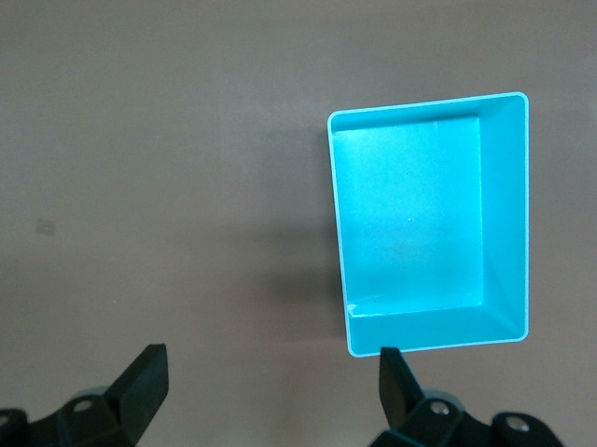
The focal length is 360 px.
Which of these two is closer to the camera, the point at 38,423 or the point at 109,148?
the point at 38,423

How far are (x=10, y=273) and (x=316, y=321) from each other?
49.5 cm

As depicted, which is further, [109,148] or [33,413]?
[33,413]

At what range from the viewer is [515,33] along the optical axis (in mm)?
505

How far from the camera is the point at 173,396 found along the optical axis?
0.60 m

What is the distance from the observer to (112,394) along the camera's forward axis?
0.375ft

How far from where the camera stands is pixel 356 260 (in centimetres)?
56.0

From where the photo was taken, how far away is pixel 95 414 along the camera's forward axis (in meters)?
0.10

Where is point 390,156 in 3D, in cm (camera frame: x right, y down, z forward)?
(13.3, -10.1, 53.5)

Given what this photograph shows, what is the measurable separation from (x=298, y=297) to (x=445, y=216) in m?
0.26

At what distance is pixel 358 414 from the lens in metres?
0.61

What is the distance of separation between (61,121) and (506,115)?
2.055 feet

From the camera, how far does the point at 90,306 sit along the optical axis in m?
0.58

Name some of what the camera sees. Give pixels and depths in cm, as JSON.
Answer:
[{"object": "blue box", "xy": [504, 214], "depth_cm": 49.3}]

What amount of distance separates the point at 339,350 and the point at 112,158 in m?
0.46

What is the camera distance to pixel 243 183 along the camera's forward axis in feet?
1.78

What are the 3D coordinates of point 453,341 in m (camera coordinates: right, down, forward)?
(0.207, 0.158, 0.487)

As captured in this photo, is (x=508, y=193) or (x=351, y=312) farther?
(x=351, y=312)
